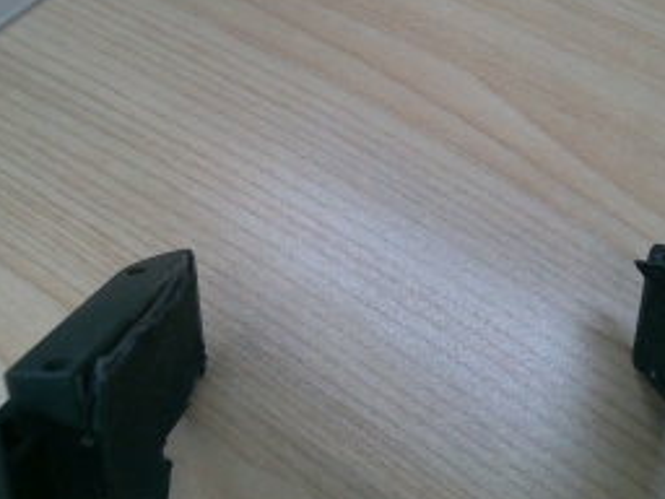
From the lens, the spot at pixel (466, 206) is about 115 millimetres away.
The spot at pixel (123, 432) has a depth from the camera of 65 millimetres.
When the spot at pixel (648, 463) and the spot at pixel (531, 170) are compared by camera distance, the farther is the spot at pixel (531, 170).
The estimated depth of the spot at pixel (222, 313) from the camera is 108 millimetres.
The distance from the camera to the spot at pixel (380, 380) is 99 millimetres.
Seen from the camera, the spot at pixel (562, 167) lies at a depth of 118 millimetres.
